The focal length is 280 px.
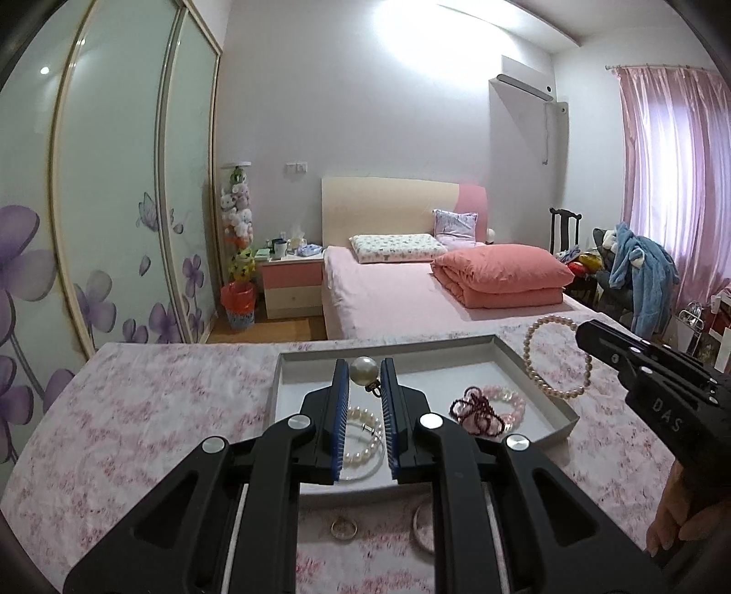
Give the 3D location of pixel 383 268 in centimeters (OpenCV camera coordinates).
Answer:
(11.6, -18.2, 179.2)

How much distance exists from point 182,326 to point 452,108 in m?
2.72

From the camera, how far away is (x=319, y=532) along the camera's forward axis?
170mm

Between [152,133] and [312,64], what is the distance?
1476 mm

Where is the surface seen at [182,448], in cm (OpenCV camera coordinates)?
(-19.8, 16.5, 22.7)

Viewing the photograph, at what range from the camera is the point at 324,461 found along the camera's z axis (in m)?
0.06

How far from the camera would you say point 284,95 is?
177.3cm

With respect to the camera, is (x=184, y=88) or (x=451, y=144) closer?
(x=184, y=88)

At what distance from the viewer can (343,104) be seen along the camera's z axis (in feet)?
6.23

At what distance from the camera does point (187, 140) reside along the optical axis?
133.1 centimetres

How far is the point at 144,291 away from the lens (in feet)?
3.39

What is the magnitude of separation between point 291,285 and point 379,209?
0.93 metres

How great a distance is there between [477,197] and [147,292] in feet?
8.51

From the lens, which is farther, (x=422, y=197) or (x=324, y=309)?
(x=422, y=197)

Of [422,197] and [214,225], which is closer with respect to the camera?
[214,225]

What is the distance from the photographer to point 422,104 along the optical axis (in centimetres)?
200.3

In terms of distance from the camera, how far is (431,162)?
2210 mm

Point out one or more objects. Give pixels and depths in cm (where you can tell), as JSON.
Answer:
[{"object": "cloth", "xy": [136, 411], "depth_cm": 25.7}, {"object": "tray", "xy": [511, 368], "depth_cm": 36.4}, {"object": "white pearl", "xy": [364, 368], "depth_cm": 13.0}, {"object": "white bead bracelet", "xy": [365, 438]}]
